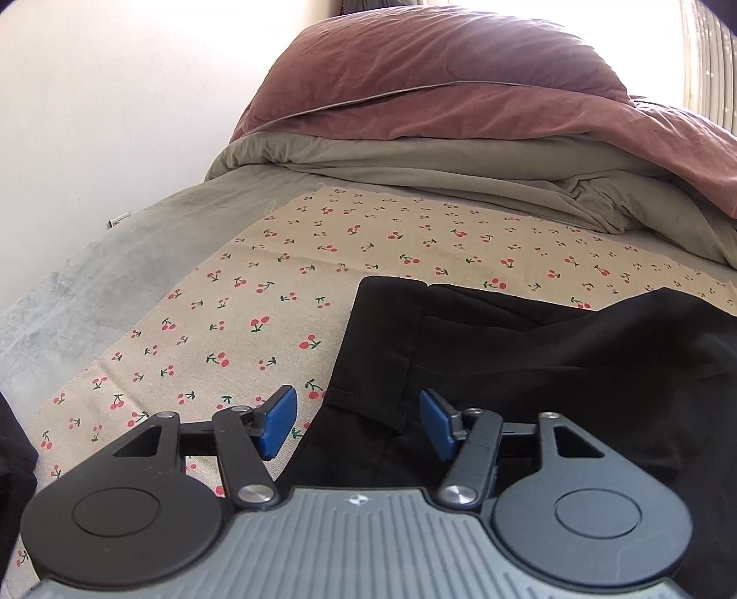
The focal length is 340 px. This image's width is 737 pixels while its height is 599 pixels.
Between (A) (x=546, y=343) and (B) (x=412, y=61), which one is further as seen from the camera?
(B) (x=412, y=61)

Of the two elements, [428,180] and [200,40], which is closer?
[428,180]

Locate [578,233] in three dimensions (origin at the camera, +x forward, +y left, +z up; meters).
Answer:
(0.334, -0.257, 0.095)

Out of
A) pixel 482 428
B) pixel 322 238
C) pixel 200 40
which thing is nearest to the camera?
pixel 482 428

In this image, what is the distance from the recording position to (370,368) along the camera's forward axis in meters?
0.18

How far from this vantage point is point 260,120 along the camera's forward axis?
55.2cm

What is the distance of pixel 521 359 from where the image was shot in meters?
0.17

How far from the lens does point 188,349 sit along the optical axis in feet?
0.74

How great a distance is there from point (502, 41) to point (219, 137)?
1.20 metres

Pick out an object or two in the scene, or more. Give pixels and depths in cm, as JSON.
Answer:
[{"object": "black pants", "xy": [530, 360], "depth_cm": 16.8}, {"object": "cherry-print cloth", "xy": [258, 295], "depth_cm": 27.3}]

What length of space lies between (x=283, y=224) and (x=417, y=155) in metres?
0.23

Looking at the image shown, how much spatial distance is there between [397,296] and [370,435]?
88 millimetres

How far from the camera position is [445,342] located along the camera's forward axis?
0.19m

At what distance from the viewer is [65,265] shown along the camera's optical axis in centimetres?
35.1

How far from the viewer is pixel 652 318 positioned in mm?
161

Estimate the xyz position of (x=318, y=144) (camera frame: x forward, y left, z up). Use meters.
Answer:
(0.536, 0.068, 0.292)

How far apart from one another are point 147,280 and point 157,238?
0.10 meters

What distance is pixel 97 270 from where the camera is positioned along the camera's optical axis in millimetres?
342
